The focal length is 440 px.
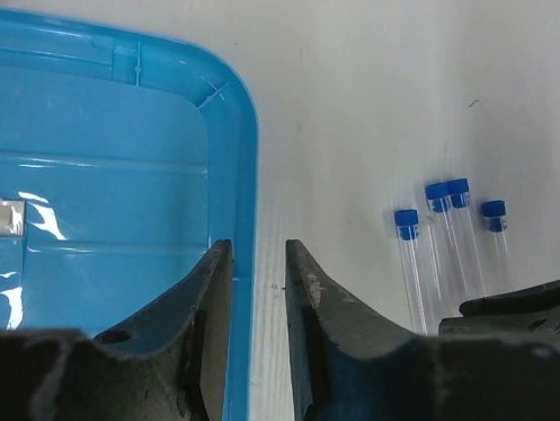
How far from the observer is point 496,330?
21.5cm

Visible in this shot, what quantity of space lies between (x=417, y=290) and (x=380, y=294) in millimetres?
26

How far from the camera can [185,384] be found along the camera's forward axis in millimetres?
61

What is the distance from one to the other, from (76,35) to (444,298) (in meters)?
0.26

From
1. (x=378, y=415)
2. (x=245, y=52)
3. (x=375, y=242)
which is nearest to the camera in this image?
(x=378, y=415)

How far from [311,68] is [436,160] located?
98 mm

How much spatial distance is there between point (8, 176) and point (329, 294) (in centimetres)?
17.3

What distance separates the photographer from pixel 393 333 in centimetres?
7.6

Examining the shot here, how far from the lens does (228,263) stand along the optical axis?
0.418ft

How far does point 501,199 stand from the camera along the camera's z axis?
29.3cm

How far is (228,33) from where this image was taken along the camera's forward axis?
9.40 inches

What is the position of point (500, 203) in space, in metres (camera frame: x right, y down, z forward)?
(0.139, -0.004, 0.281)

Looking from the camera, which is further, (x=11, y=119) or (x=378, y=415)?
(x=11, y=119)

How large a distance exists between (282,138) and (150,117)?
7.3cm

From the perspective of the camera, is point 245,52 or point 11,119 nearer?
point 11,119

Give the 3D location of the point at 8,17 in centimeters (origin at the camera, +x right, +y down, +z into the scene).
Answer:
(-12.7, -9.0, 19.6)

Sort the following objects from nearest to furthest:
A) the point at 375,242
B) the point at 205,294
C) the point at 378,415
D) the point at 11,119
the point at 378,415, the point at 205,294, the point at 11,119, the point at 375,242

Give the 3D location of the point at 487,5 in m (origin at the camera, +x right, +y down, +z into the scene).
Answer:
(0.140, -0.138, 0.293)

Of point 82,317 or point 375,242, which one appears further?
point 375,242

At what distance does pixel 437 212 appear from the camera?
271 millimetres

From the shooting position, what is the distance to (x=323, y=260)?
0.833 ft

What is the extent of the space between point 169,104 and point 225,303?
13.7cm

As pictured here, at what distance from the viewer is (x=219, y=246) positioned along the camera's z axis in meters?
0.14
